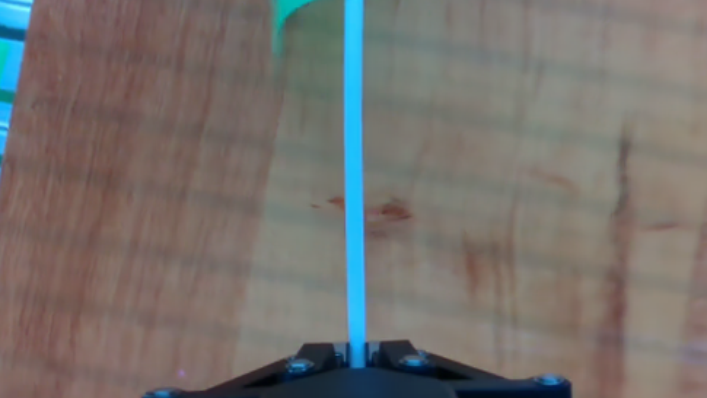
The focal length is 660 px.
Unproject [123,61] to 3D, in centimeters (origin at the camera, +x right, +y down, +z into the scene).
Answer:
(-14.4, -8.6, 41.2)

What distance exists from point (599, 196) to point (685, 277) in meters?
0.074

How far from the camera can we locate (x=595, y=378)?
41.3 cm

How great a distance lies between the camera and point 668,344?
413 mm

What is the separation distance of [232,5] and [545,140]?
0.214 m

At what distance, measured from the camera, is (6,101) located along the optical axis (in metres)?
0.413

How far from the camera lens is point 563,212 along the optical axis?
16.21 inches

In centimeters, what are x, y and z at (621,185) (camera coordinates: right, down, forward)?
(16.8, -0.8, 41.1)

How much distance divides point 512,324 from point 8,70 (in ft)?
1.155

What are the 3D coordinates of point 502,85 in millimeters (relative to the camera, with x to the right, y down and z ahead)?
(93, -71, 410)

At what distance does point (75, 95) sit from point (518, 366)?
0.324m

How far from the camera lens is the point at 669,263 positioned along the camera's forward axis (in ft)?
1.351

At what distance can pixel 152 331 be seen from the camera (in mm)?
415

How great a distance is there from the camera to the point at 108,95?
1.353 feet

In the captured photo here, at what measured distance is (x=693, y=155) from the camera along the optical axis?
410 millimetres

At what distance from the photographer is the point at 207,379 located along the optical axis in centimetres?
41.4

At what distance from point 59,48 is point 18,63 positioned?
1.06 inches

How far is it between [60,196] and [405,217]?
0.216 m
